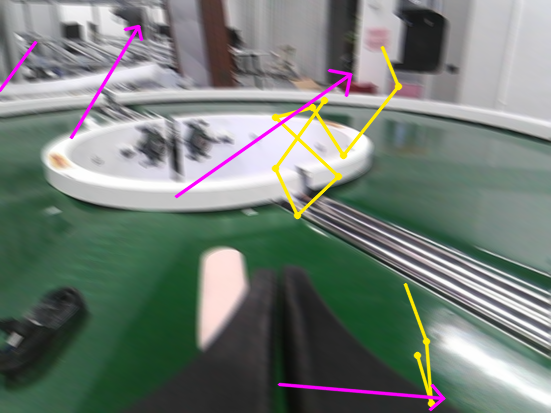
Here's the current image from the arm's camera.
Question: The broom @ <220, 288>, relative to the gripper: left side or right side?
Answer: left

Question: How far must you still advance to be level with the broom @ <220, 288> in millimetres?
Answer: about 192 millimetres

